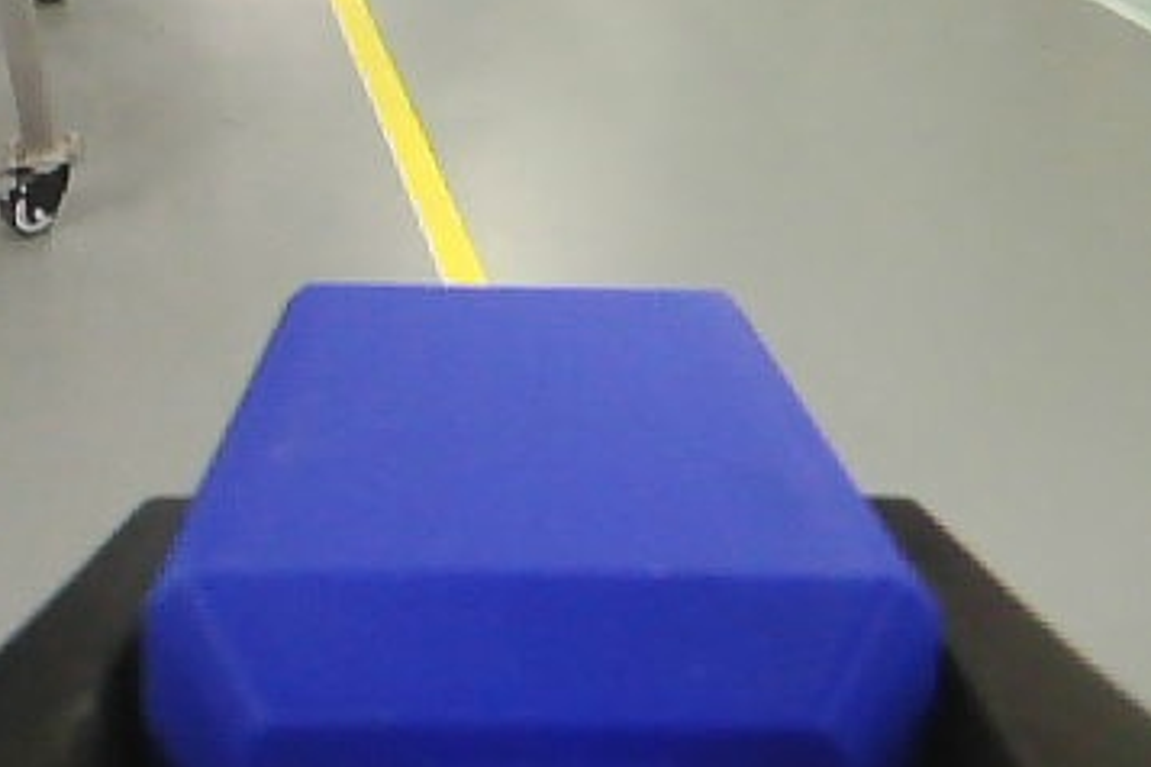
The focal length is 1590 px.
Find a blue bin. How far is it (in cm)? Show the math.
Pixel: (536, 613)
Opposite edges: (146, 665), (933, 665)
Apparent size = 933 - 146 = 787 px
Actual size: about 4.6 cm
Depth = focal length * actual size / apparent size = 1590 * 4.6 / 787 = 9.3 cm
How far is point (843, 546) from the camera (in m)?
0.10
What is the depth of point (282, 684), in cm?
8.8
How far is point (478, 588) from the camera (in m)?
0.09
